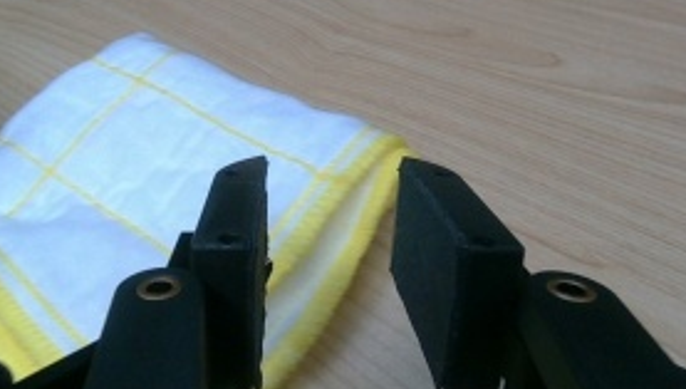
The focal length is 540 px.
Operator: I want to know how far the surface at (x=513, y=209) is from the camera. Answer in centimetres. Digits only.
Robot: 19.0
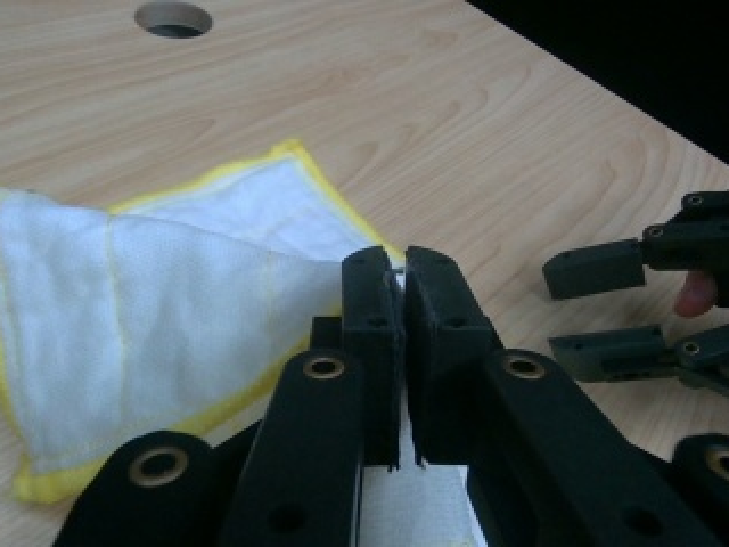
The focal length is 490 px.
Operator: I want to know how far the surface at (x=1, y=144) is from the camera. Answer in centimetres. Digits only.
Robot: 22.5
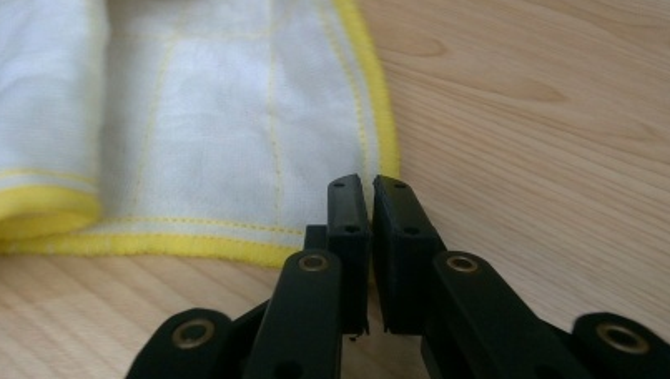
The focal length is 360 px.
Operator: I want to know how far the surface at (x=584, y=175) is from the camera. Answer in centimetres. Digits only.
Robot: 12.7
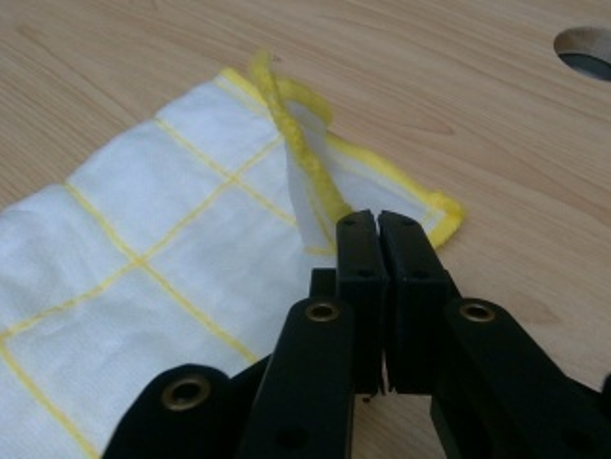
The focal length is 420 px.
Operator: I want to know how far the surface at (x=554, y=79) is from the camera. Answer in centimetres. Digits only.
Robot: 20.3
